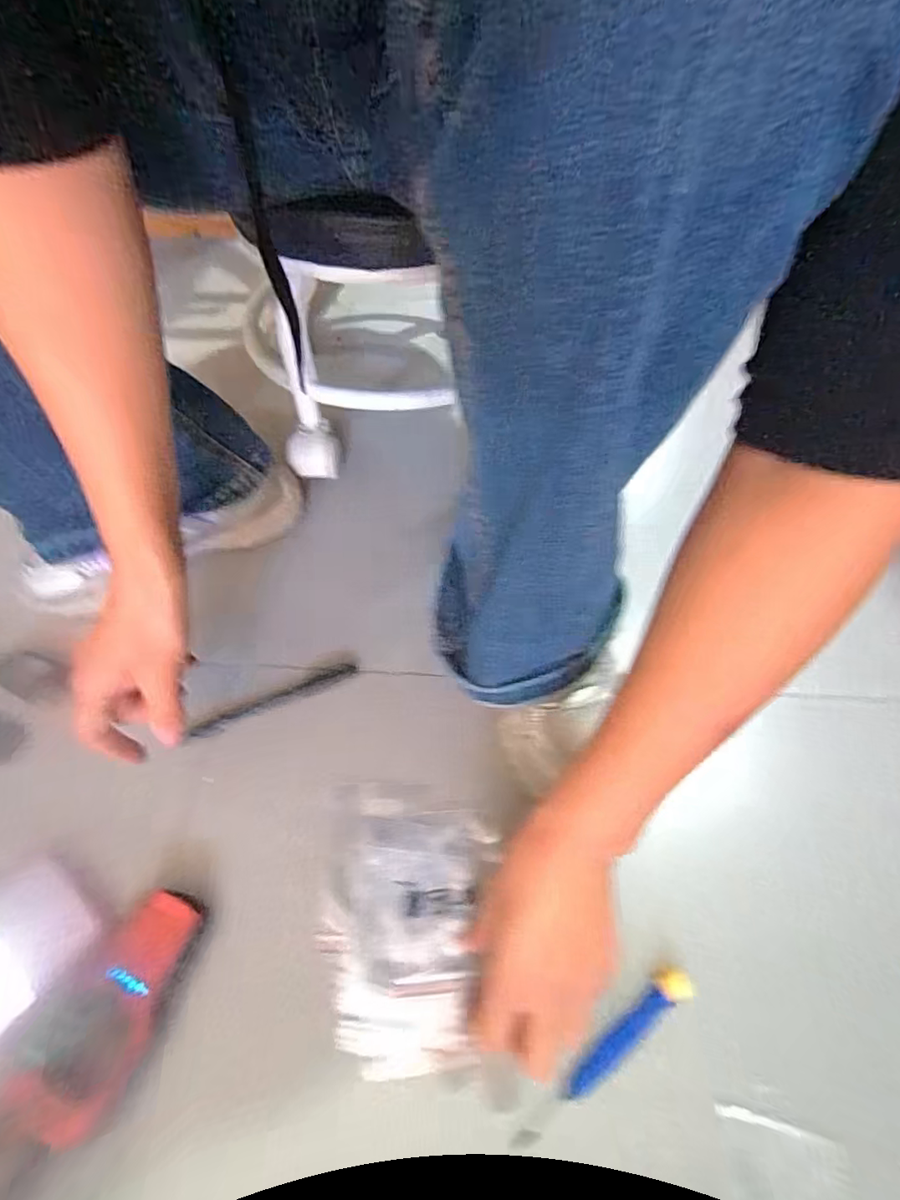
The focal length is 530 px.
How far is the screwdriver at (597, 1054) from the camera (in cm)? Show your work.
Opposite edges: (509, 1146), (688, 975)
Actual span across the line of sight ≈ 13.5 cm
Apparent span = √((688 − 509)² + (1146 − 975)²) = 248 px
Depth = focal length × actual span ÷ apparent span = 530 × 13.5 ÷ 248 = 28.9 cm
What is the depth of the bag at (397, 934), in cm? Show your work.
Opposite edges: (418, 789), (380, 1082)
Actual span across the line of sight ≈ 19.0 cm
Apparent span = √((418 − 380)² + (1082 − 789)²) = 295 px
Depth = focal length × actual span ÷ apparent span = 530 × 19.0 ÷ 295 = 34.1 cm
